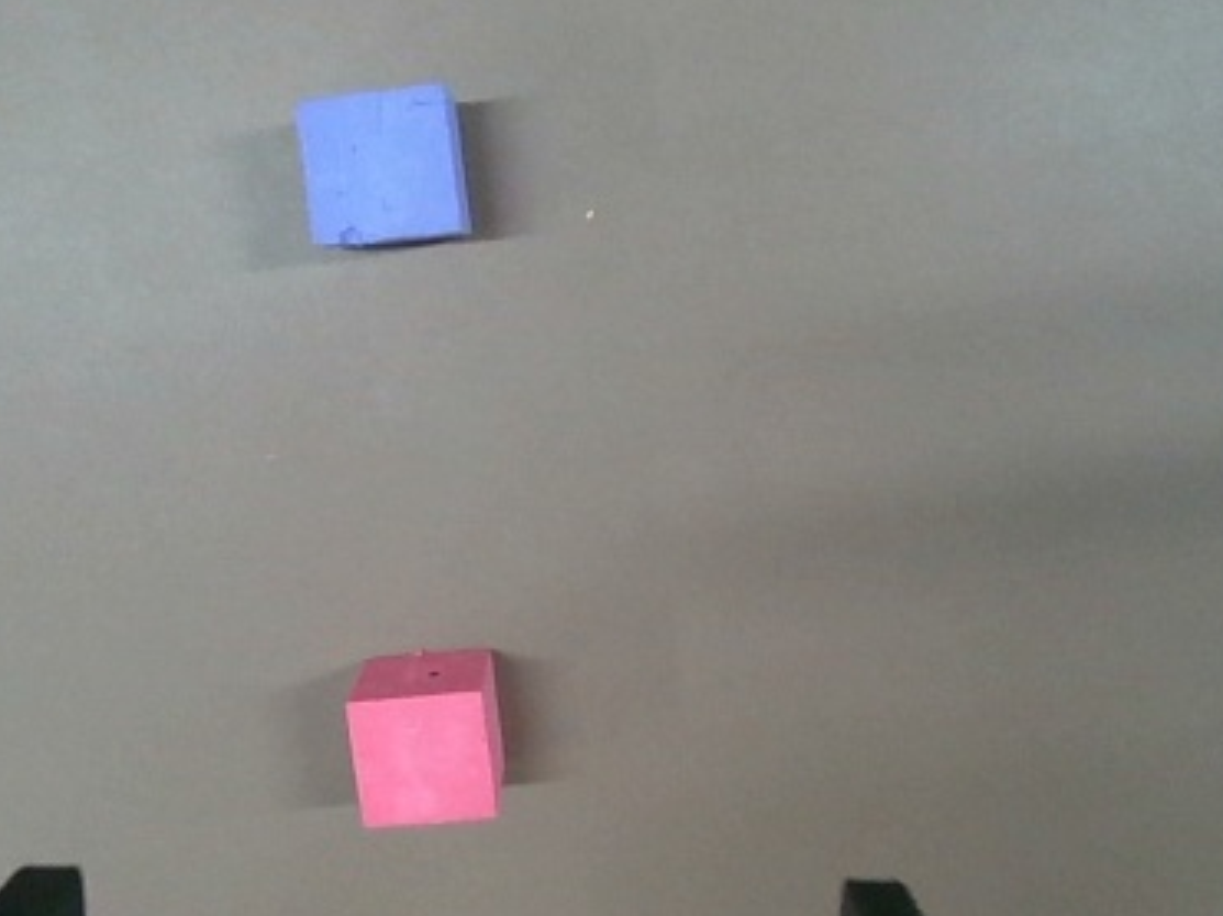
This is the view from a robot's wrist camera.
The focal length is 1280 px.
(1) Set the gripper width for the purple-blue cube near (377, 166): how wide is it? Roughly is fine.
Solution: Around 7 cm
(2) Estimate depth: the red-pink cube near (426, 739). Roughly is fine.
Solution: Around 55 cm
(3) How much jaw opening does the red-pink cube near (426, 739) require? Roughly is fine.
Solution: Around 7 cm
